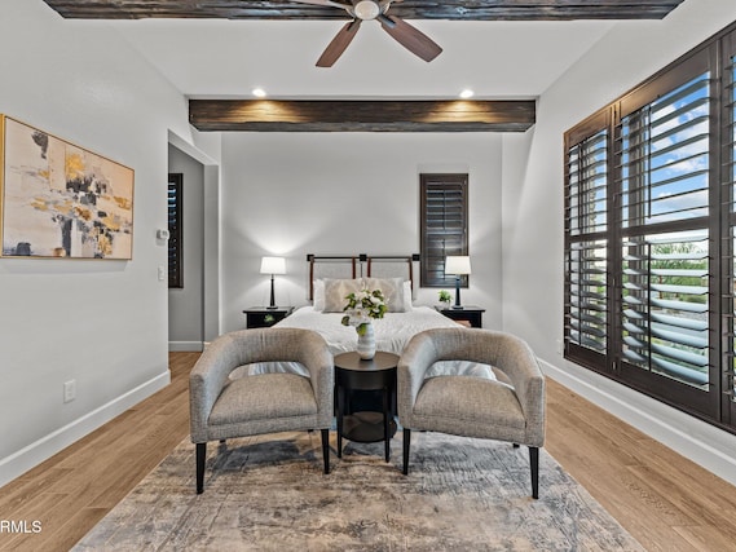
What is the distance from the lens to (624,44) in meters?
3.03

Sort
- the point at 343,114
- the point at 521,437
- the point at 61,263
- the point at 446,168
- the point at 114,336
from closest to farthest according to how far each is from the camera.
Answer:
the point at 521,437
the point at 61,263
the point at 114,336
the point at 343,114
the point at 446,168

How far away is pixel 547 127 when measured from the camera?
4198 millimetres

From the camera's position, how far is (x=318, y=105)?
4.41 metres

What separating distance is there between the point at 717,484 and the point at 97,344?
402 centimetres

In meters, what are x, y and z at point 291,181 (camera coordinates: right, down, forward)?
(-1.00, -1.23, 5.09)

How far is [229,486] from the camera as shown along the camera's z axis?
82.2 inches

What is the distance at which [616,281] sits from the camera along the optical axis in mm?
3104

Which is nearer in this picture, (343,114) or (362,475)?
(362,475)

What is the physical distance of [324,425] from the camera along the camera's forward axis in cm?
214

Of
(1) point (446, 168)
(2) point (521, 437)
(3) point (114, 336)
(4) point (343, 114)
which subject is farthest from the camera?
(1) point (446, 168)

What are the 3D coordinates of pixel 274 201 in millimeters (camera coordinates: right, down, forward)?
(-1217, -979, 5079)

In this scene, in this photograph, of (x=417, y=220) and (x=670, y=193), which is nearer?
(x=670, y=193)

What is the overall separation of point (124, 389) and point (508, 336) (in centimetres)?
303

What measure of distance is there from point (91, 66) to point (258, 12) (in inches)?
50.9

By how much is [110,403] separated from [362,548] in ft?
7.81

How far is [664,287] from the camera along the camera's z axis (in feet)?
8.64

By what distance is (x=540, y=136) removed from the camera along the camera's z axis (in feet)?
14.3

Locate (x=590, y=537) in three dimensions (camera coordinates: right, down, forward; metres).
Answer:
(0.98, 1.15, 1.74)

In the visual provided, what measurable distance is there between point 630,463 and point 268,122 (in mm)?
4459

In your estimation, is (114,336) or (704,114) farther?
(114,336)

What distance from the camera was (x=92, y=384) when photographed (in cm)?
281

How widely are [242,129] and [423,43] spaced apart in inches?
107
